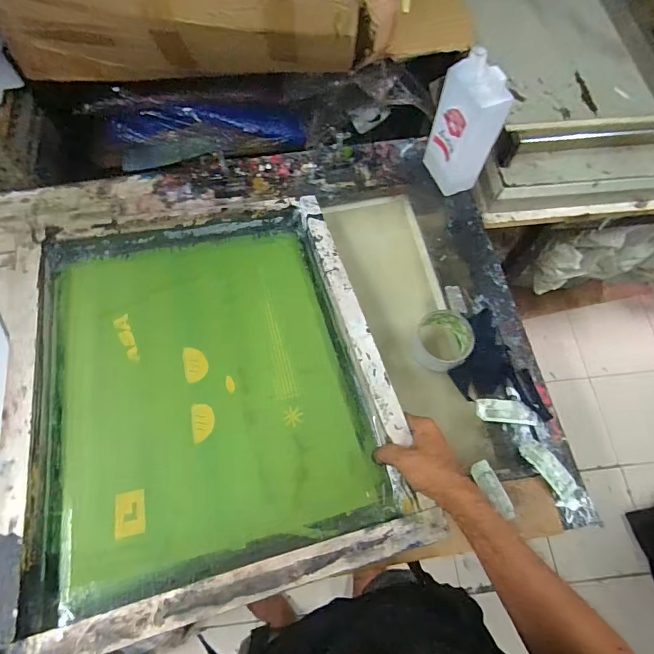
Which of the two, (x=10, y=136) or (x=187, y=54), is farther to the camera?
(x=10, y=136)

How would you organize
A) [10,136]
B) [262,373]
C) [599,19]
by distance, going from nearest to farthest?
[262,373]
[10,136]
[599,19]

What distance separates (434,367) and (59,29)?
76.6 centimetres

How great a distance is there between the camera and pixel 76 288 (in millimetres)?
603

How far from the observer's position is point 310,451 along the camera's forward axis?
51.9cm

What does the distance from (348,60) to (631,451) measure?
142.1cm

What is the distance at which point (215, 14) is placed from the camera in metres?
0.556

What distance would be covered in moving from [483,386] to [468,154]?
1.221 ft

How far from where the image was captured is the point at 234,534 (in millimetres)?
458

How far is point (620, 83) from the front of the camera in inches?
32.34

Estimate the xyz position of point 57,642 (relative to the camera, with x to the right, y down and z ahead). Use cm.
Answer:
(-24.5, 28.6, 37.3)

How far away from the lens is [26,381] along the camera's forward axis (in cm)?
48.5

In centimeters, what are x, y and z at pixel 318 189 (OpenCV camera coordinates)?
(-1.6, -25.1, 75.0)

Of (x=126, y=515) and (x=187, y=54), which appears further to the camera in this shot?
(x=187, y=54)

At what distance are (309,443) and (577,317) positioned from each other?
4.373ft

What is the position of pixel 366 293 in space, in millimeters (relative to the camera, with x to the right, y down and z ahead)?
(70, -59, 720)

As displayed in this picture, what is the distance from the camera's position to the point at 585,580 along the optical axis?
127.9 centimetres

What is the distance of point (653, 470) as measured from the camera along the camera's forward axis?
130.2cm

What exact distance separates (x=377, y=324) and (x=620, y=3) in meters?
0.932

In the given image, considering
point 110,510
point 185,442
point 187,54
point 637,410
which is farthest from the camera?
point 637,410

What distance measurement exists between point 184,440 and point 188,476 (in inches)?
1.72

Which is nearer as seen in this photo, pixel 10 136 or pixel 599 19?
pixel 10 136

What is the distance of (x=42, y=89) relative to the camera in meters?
0.803
